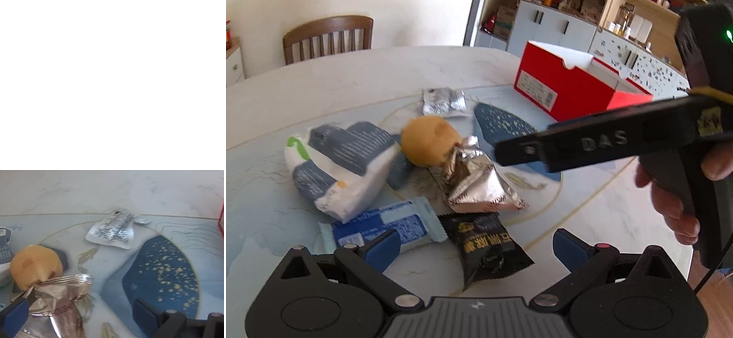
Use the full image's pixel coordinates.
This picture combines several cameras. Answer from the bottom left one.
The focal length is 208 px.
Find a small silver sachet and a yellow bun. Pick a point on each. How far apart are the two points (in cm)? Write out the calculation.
Small silver sachet: at (113, 231), depth ~ 30.7 cm
Yellow bun: at (35, 266), depth ~ 20.7 cm
Difference in the image plane ~ 10.5 cm
Depth difference = 30.7 - 20.7 = 10.0 cm
Straight-line distance = sqrt(difference in the image plane**2 + depth difference**2) = sqrt(10.5**2 + 10.0**2) = 14.5 cm
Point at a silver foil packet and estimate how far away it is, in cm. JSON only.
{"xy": [55, 313], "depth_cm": 18.8}
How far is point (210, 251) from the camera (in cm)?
27.5
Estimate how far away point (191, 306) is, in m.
0.218
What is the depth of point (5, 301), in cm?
25.1
